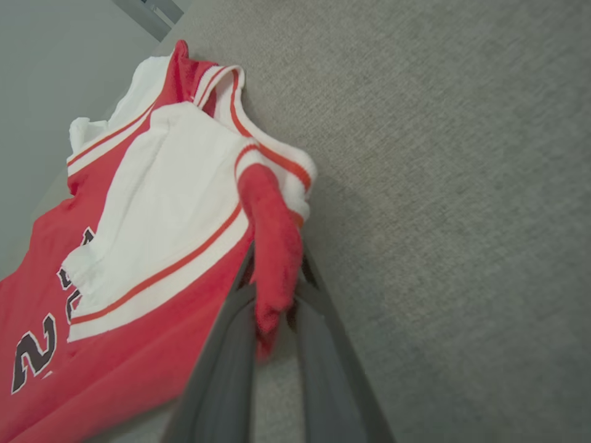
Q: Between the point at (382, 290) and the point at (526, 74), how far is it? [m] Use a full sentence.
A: The Euclidean distance from the point at (526, 74) to the point at (382, 290) measures 0.081 m.
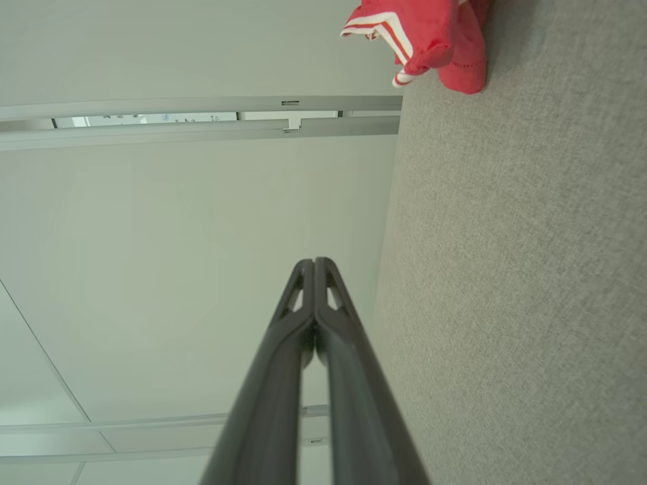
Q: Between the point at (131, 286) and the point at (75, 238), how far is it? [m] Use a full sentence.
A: The Euclidean distance from the point at (75, 238) to the point at (131, 286) measures 0.179 m.
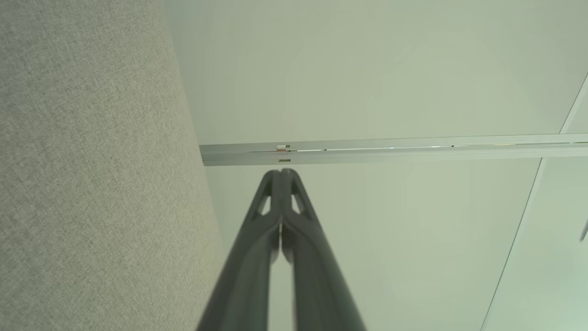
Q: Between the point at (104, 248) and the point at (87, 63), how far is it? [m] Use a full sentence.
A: The Euclidean distance from the point at (87, 63) to the point at (104, 248) measures 0.135 m.
